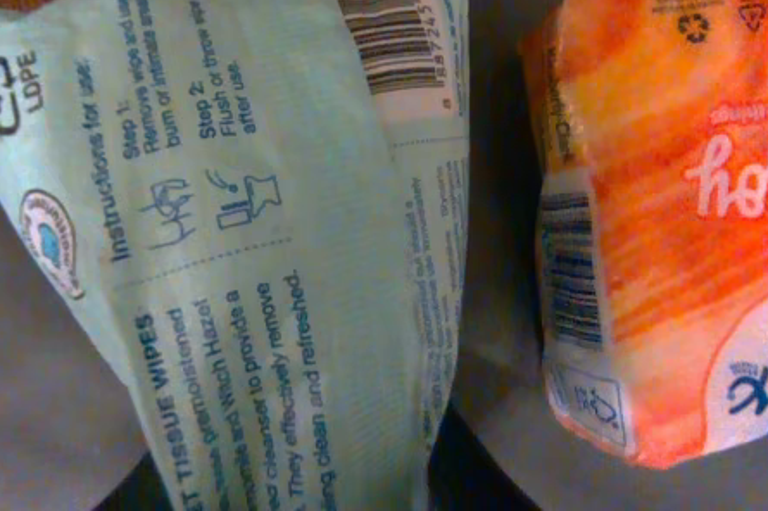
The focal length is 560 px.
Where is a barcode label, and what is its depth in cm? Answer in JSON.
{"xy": [565, 208], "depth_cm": 8.6}
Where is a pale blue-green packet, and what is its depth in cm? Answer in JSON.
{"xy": [207, 116], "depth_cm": 6.3}
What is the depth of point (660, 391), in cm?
8.1
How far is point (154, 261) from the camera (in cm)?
6.2
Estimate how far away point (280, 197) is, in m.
0.065
